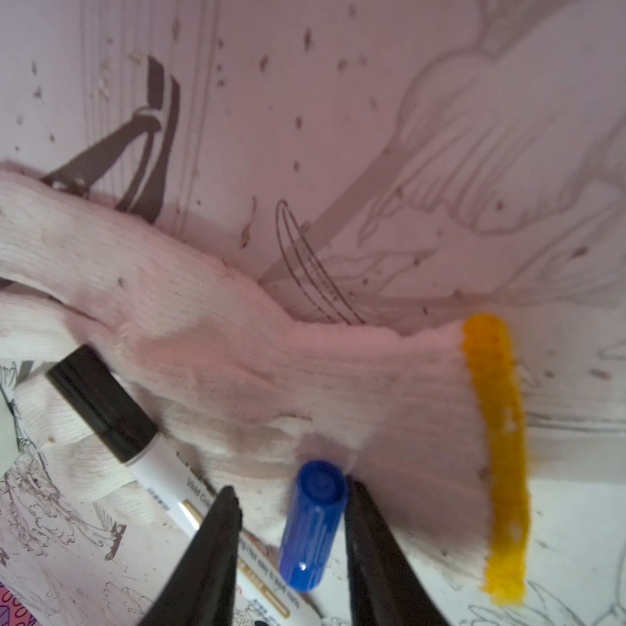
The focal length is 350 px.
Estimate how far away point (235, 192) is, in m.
0.079
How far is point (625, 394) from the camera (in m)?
0.063
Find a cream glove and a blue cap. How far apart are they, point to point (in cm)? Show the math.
Cream glove: pixel (270, 392), depth ≈ 8.7 cm
Blue cap: pixel (318, 490), depth ≈ 8.8 cm
Gap in the image plane ≈ 2.6 cm
Depth gap = 8.8 − 8.7 = 0.1 cm
Straight-line distance = √(gap in the image plane² + depth gap²) = √(2.6² + 0.1²) = 2.6 cm
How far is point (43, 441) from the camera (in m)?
0.176
